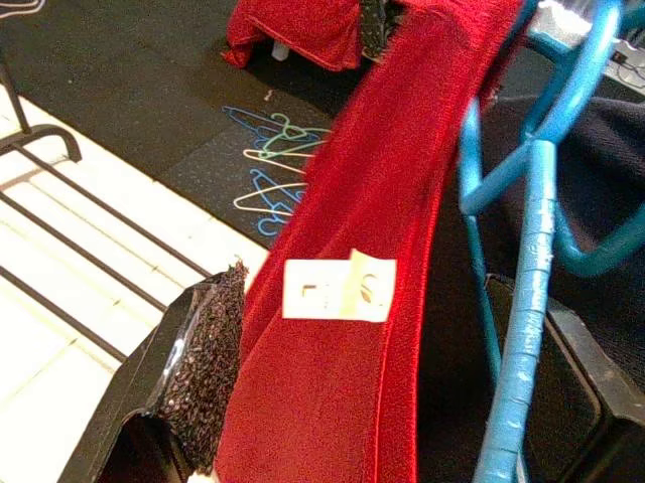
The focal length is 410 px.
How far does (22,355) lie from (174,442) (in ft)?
2.817

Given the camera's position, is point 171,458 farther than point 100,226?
No

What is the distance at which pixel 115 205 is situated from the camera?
968 millimetres

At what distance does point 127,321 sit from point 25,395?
19.4 cm

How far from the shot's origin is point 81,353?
0.760 meters

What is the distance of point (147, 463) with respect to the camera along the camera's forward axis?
69 millimetres

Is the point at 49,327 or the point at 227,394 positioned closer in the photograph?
the point at 227,394

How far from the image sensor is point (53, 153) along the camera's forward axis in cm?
101.1

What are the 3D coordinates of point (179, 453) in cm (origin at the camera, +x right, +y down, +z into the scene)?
(-2.5, 3.7, 7.1)

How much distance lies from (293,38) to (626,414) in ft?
4.330

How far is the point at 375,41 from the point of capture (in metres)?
1.083

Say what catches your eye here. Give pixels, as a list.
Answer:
- blue hanger [519,333]

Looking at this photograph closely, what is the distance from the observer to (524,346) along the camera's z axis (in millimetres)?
76

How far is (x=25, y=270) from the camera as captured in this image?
824mm

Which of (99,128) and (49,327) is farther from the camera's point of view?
(99,128)

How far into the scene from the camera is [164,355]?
0.072m

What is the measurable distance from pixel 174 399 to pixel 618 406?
0.072 meters

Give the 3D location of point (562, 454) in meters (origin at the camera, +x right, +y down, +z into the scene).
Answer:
(0.043, 0.039, 0.074)
